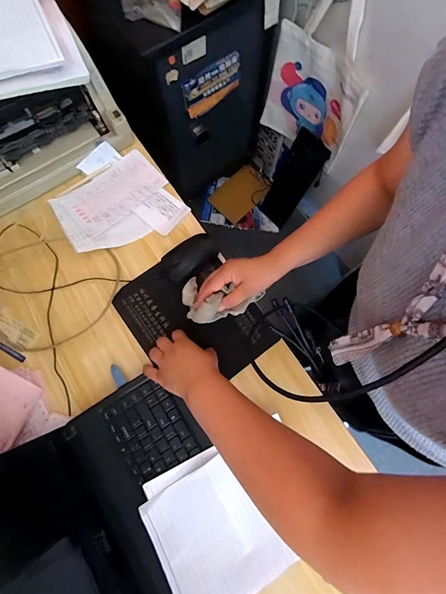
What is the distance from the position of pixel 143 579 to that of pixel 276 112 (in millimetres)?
1288

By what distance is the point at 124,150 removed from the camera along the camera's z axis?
2.067 feet

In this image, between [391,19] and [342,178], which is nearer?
[391,19]

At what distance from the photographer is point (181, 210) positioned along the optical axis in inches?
23.79

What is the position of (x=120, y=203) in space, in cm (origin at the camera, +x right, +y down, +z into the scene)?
(-20.2, -18.7, 60.5)

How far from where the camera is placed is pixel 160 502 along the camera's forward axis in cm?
46.6

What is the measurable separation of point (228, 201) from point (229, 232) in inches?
6.28

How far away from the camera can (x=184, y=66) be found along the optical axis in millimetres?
810

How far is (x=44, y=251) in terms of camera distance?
0.569 meters

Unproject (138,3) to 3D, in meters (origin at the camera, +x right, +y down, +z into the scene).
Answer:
(-0.199, -0.697, 0.689)

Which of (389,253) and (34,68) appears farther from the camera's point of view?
(34,68)

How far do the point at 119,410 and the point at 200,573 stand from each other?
23.9 cm

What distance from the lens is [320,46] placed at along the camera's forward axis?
0.811 metres

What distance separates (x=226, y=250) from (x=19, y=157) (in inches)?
35.44

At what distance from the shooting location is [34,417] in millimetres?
513

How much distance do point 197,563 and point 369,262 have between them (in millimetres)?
450

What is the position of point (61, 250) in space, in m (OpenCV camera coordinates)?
(-0.300, -0.089, 0.575)

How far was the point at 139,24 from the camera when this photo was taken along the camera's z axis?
736mm

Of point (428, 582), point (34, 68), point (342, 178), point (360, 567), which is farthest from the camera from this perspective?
point (342, 178)

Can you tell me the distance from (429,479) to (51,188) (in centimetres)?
71.8

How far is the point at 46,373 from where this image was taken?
0.535 m

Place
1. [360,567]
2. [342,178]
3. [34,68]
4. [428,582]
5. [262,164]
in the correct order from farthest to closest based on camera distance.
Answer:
1. [262,164]
2. [342,178]
3. [34,68]
4. [360,567]
5. [428,582]

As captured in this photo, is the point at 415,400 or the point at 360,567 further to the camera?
the point at 415,400
